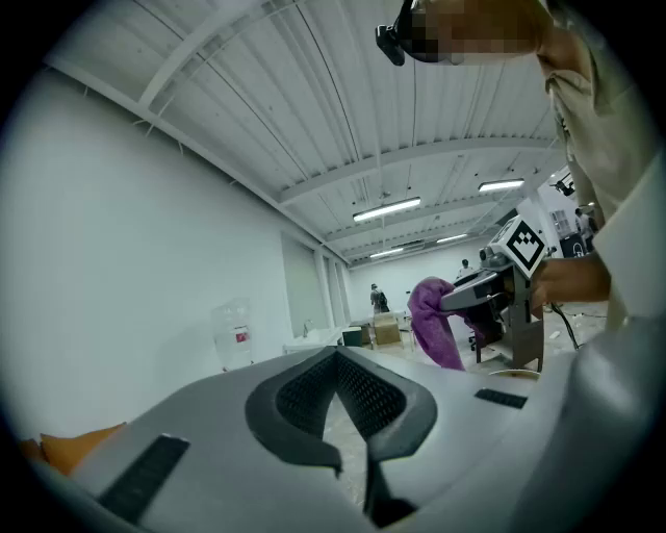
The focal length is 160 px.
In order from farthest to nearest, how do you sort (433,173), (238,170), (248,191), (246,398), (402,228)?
(402,228), (433,173), (248,191), (238,170), (246,398)

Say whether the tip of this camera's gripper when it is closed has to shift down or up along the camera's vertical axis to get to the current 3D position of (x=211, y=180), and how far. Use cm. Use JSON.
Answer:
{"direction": "up", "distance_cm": 99.7}

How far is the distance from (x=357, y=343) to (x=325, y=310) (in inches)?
46.44

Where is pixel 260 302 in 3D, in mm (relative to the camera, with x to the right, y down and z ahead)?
(-837, 390, 1682)

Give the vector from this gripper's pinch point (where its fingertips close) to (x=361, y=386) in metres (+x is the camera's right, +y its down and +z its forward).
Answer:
(0.008, 0.014, -0.034)

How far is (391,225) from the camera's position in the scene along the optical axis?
12.028 feet

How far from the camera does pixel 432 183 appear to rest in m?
2.508

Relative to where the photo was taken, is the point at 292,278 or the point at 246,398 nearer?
the point at 246,398

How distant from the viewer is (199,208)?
1.138m

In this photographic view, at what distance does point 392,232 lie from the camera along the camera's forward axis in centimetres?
455.1

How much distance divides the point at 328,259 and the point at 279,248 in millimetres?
2348

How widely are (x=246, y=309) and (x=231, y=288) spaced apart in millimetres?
461

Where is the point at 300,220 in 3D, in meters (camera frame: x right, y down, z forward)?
(-0.617, -0.889, 2.779)

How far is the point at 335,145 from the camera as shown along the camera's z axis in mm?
1592

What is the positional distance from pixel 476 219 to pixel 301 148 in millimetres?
5911

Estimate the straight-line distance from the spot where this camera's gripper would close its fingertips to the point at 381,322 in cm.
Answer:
443.4

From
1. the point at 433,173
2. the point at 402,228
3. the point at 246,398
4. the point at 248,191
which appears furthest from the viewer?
the point at 402,228

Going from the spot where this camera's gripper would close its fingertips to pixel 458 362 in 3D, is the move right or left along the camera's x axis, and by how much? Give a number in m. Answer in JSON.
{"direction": "right", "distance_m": 0.180}

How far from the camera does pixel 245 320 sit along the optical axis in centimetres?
100.6

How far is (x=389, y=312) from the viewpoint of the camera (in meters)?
4.485

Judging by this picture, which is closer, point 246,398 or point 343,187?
point 246,398

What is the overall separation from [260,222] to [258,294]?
3.309 feet

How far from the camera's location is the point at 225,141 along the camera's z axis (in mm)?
1166

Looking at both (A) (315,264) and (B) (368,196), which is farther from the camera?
(A) (315,264)

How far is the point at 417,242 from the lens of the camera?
4.821 meters

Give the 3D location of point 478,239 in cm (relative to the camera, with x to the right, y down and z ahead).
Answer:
(525.9, -104.3, 448.6)

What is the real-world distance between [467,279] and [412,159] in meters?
2.164
